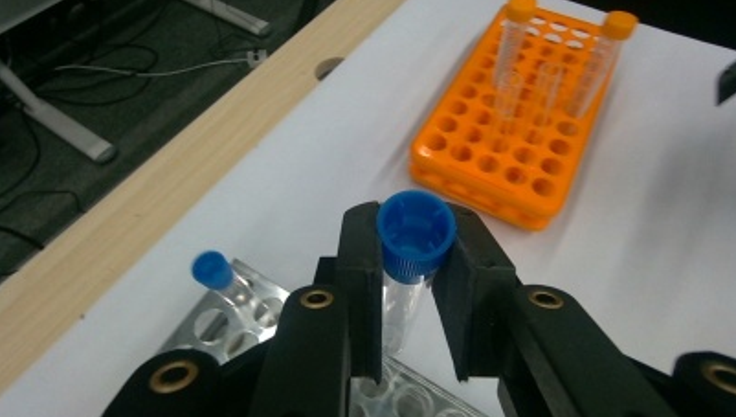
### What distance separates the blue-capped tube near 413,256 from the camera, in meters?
0.090 meters.

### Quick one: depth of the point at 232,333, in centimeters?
22.5 centimeters.

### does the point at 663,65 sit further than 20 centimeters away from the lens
Yep.

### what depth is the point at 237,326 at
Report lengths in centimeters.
22.6 centimeters.

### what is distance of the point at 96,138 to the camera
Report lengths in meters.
1.255 meters.

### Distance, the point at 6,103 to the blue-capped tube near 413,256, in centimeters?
182.5 centimeters.

